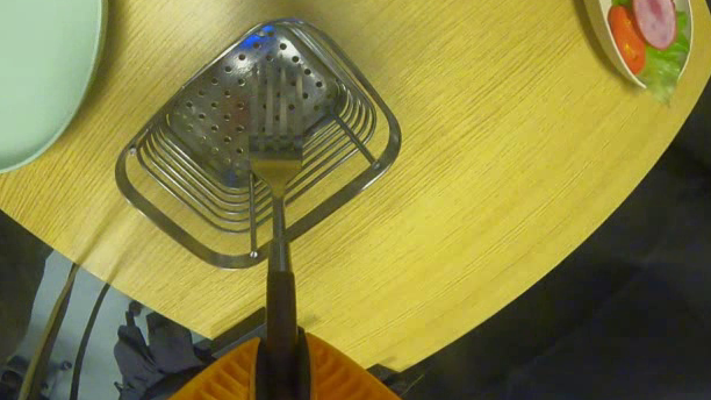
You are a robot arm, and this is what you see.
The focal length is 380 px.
[request] Depth reading at the surface at (575, 104)?
A) 22in B) 11in
[reply] B) 11in
[request] How far away does the surface at (249, 377) sit from the point where this was shot?
A) 1in B) 4in C) 2in
[reply] B) 4in
[request] Estimate the distance that separates the surface at (206, 155) and the surface at (439, 395).
A) 5in B) 20in C) 10in D) 3in
[reply] B) 20in
[request] What's the camera's distance to the surface at (270, 362)?
A) 7in B) 5in
[reply] B) 5in
[request] If I'm looking through this camera, how far away is the surface at (64, 148)?
A) 4in B) 8in C) 6in
[reply] B) 8in
[request] Depth of the surface at (439, 395) from the viewer?
A) 13in B) 20in
[reply] B) 20in
[request] Please identify which of the surface at (150, 2) and the surface at (206, 155) is nearest the camera.
A) the surface at (150, 2) B) the surface at (206, 155)
[reply] A) the surface at (150, 2)
